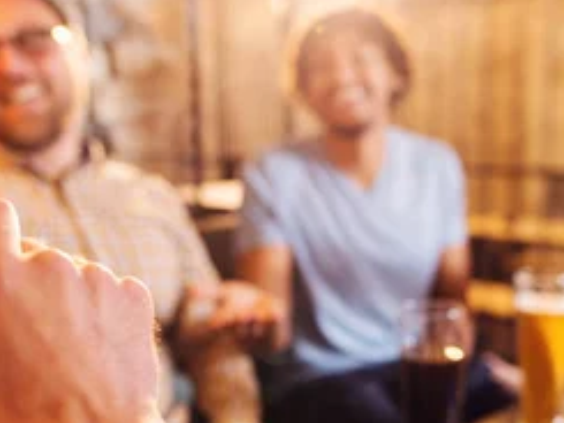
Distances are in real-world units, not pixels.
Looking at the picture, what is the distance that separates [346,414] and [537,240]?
13.8ft

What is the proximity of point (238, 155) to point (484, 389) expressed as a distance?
6.41 metres

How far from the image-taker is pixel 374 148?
94.3 inches

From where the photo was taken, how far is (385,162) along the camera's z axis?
237 centimetres

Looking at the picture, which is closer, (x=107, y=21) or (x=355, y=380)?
(x=355, y=380)

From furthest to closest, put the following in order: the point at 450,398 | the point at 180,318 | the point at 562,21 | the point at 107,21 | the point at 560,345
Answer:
1. the point at 562,21
2. the point at 107,21
3. the point at 180,318
4. the point at 560,345
5. the point at 450,398

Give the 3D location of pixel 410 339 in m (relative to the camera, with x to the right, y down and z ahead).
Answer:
(0.21, 0.21, 1.24)

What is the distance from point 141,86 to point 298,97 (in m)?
0.54

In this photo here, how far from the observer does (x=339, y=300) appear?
2.21 m

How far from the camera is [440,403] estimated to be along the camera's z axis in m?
1.17

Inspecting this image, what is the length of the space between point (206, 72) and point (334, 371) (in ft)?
21.4

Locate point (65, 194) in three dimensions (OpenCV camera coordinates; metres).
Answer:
(-0.49, -0.04, 1.76)

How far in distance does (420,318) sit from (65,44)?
111 centimetres

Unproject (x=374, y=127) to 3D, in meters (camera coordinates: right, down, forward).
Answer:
(0.28, -0.25, 2.37)

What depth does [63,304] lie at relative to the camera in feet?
1.89

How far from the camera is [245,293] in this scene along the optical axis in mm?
1489

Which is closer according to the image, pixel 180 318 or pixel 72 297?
pixel 72 297

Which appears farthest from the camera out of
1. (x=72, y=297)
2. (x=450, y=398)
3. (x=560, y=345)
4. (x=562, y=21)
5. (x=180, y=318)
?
(x=562, y=21)

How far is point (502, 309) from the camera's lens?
18.4 ft

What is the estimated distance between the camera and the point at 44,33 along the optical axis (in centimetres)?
176

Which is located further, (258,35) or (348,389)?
(258,35)

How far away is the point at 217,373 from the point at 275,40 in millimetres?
6404

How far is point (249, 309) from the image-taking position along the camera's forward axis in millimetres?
1461
